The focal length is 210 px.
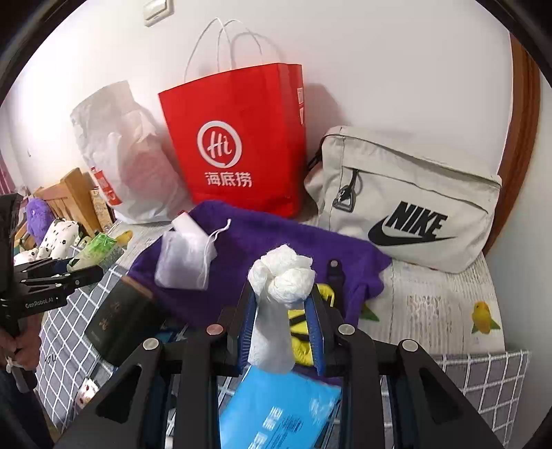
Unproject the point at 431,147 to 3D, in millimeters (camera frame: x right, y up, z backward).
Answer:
(229, 133, -242)

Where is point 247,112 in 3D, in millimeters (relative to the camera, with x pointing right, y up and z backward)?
(-47, 174, -262)

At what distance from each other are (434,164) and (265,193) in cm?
27.4

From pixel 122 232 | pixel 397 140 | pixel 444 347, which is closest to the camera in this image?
pixel 444 347

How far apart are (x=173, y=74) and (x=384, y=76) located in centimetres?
44.4

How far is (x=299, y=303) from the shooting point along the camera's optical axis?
0.106 m

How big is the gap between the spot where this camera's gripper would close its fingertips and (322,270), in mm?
188

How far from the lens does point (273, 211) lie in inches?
14.72

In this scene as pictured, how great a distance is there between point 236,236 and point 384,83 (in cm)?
39.4

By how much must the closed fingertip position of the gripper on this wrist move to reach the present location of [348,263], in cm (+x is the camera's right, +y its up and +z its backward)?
(9.9, -0.5, -16.9)

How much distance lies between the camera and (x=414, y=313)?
23.9 centimetres

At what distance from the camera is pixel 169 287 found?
11.15 inches

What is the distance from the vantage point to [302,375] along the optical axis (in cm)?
16.1

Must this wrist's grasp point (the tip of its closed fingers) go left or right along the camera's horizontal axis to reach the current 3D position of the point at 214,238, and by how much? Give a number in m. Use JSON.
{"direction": "left", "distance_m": 0.095}

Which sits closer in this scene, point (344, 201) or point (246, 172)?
point (344, 201)

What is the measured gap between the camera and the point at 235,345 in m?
0.067

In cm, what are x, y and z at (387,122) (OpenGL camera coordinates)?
(20.2, 21.3, -32.5)

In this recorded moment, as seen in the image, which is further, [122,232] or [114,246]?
[122,232]

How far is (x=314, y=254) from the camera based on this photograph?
0.327m

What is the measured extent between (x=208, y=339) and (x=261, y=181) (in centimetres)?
29.8

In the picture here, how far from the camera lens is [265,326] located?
10.2 centimetres

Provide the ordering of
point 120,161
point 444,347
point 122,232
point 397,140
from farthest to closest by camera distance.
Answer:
point 122,232
point 120,161
point 397,140
point 444,347

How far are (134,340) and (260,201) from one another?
0.980 ft

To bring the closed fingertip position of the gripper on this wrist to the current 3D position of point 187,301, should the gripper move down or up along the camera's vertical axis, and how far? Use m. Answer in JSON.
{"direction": "down", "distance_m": 0.058}

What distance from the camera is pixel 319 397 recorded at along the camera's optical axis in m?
0.140

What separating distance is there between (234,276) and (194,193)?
0.214m
